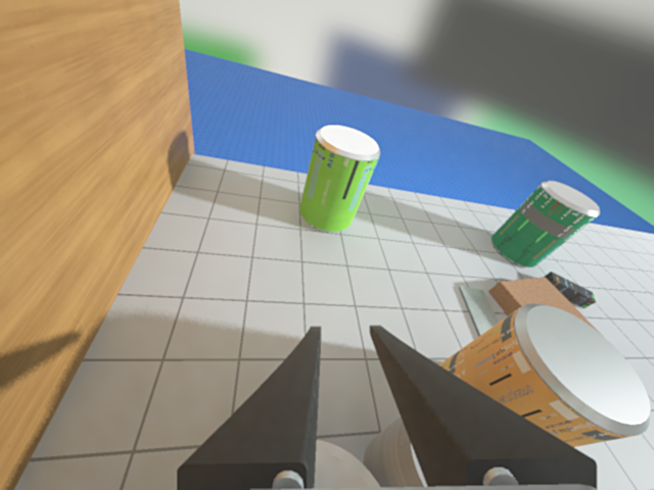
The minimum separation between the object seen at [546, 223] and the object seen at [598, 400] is 0.22m.
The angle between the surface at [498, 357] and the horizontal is 90°.
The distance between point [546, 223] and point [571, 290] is 0.10m.
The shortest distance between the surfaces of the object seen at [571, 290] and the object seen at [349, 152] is 0.29m.
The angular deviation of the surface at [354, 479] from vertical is 17°.
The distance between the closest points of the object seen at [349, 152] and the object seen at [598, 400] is 0.18m.
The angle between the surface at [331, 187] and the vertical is 0°.
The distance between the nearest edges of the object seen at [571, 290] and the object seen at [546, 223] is 0.02m.
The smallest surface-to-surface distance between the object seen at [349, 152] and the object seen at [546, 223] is 0.23m.
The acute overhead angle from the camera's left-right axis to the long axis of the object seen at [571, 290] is 28°.
